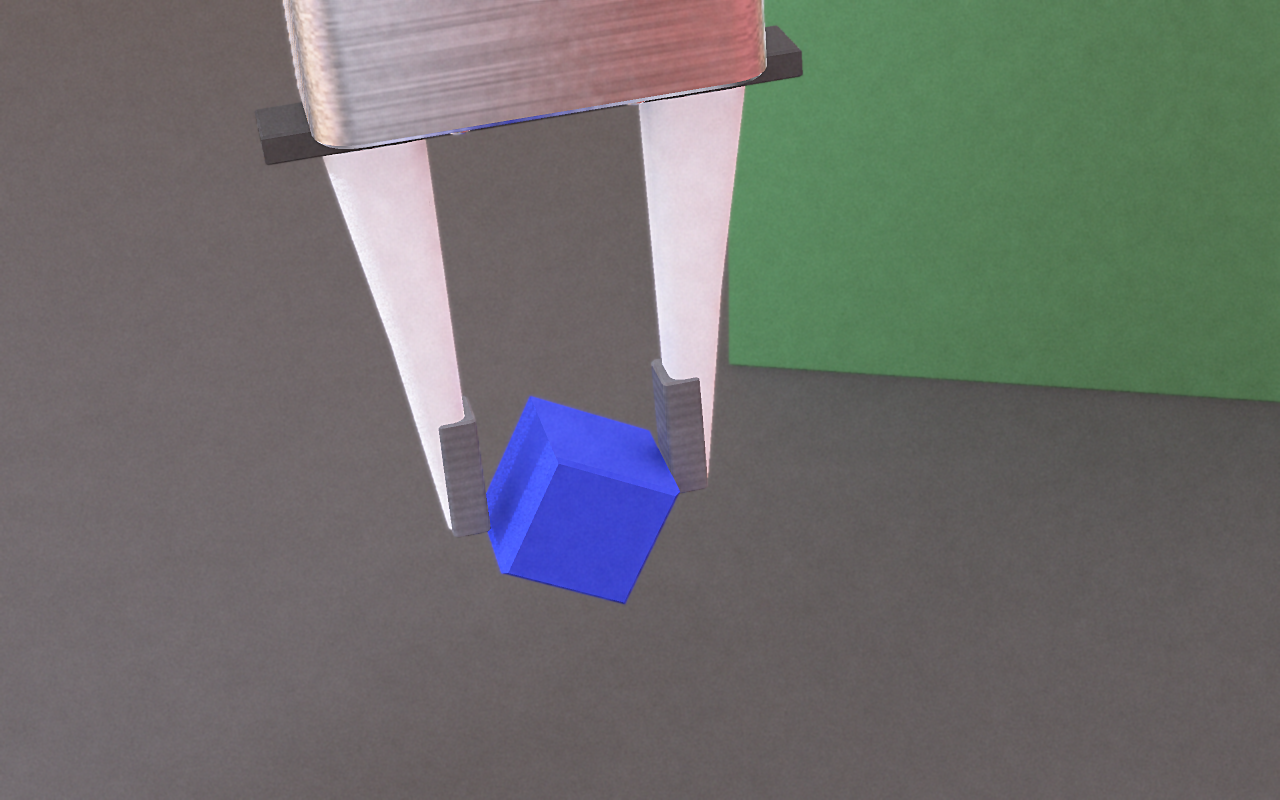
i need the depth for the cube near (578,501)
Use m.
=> 0.44 m.
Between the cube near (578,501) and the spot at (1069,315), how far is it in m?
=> 1.67 m.
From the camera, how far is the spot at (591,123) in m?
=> 2.61 m.
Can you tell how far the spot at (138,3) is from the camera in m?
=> 2.95 m.
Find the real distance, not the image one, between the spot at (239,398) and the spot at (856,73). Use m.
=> 0.70 m.
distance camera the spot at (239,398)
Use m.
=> 2.13 m.
